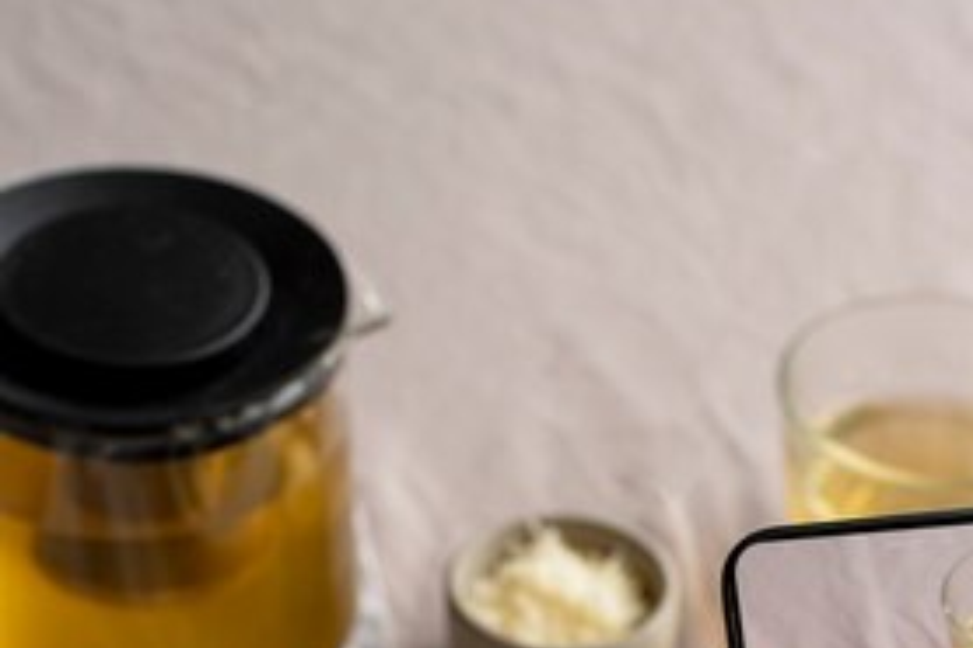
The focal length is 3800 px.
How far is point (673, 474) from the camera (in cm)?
126.8
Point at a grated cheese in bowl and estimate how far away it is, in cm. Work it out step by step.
Location: (558, 593)
Endpoints: (470, 586), (649, 600)
Apparent span = √((649 - 470)² + (600 - 586)²) = 180 px
Physical span ≈ 5.6 cm
Distance = focal length · physical span / apparent span = 3800 · 5.6 / 180 = 118.2 cm
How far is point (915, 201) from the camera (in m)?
1.364
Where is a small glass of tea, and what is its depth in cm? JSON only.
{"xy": [932, 411], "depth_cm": 123.6}
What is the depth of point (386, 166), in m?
1.357
